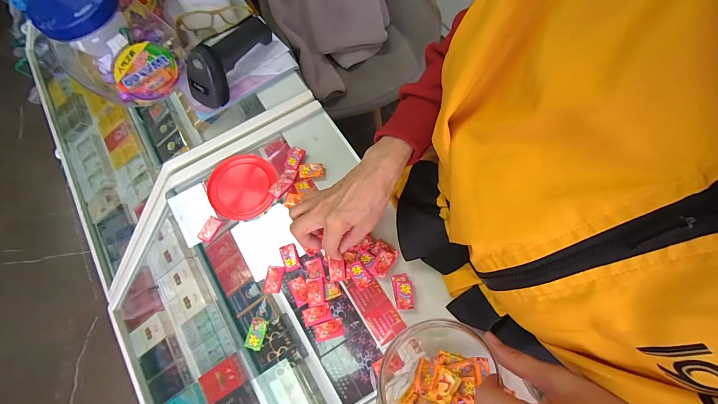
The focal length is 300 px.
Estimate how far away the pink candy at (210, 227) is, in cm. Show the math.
Edge pixels: (218, 217), (201, 241)
Actual size: about 4.2 cm
Apparent size = sqrt((218 - 201)^2 + (241 - 217)^2) = 29 px
Distance from the camera = focal length * actual size / apparent size = 300 * 4.2 / 29 = 43.4 cm
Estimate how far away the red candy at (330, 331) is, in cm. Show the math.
Edge pixels: (314, 334), (343, 326)
Actual size: about 3.8 cm
Apparent size = sqrt((343 - 314)^2 + (334 - 326)^2) = 30 px
Distance from the camera = focal length * actual size / apparent size = 300 * 3.8 / 30 = 38.0 cm
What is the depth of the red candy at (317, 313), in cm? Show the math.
Edge pixels: (302, 319), (331, 310)
Actual size: about 3.9 cm
Apparent size = sqrt((331 - 302)^2 + (319 - 310)^2) = 30 px
Distance from the camera = focal length * actual size / apparent size = 300 * 3.9 / 30 = 39.0 cm
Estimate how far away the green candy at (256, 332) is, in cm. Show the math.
Edge pixels: (261, 317), (251, 349)
Actual size: about 4.3 cm
Apparent size = sqrt((261 - 251)^2 + (349 - 317)^2) = 34 px
Distance from the camera = focal length * actual size / apparent size = 300 * 4.3 / 34 = 37.9 cm
